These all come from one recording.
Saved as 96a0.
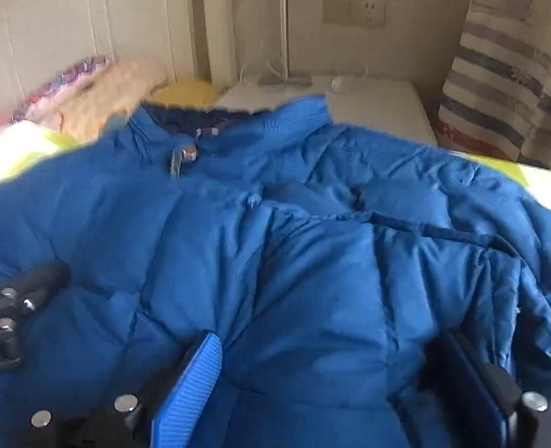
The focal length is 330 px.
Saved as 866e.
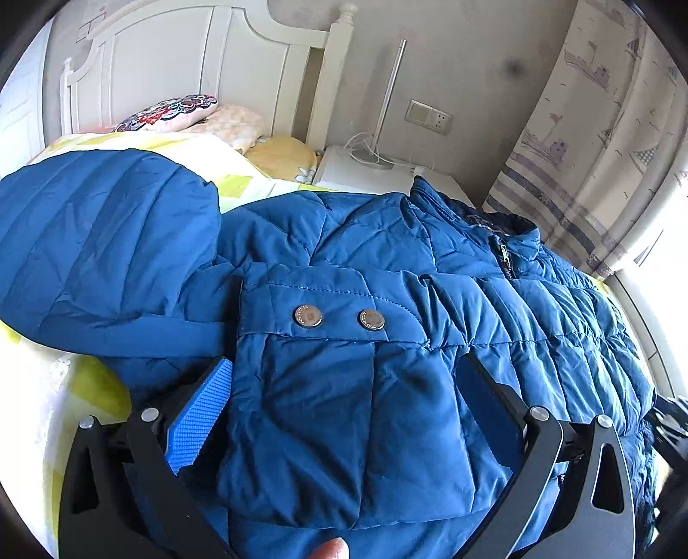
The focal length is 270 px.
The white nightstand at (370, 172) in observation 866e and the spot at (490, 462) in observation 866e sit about 78.2 cm from each other.
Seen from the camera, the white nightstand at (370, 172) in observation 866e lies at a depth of 74.7 cm.
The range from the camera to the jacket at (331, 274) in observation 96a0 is 11.3 cm.
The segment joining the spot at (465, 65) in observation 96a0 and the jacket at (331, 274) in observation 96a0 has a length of 66.9 cm.
